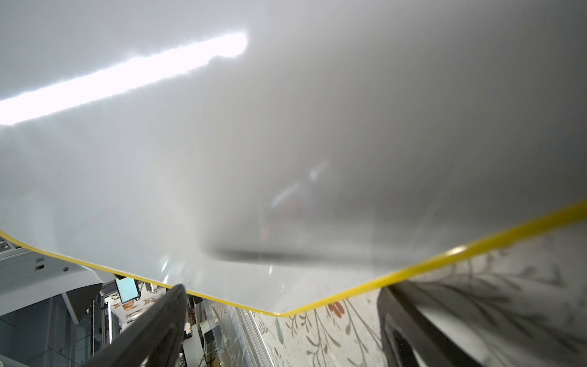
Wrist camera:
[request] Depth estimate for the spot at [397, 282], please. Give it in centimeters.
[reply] Somewhere near 8.6 centimeters.
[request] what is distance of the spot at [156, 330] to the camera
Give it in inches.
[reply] Approximately 2.8 inches.
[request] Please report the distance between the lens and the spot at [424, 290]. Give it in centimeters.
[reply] The depth is 7.8 centimeters.
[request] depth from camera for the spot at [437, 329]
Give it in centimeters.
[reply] 6.7 centimeters from the camera.
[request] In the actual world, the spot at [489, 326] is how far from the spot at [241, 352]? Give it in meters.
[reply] That's roughly 0.405 meters.
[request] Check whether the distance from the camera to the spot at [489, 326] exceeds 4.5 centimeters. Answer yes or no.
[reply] Yes
